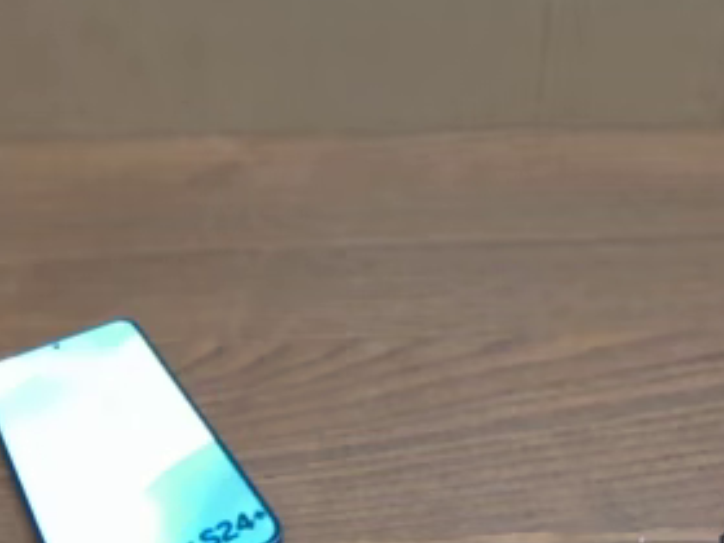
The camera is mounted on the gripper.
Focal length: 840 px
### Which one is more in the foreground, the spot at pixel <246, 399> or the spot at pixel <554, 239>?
spot at pixel <246, 399>

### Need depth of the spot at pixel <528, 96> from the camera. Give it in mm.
617

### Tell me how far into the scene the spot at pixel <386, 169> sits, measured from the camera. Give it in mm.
567

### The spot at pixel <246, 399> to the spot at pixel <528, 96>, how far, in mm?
353

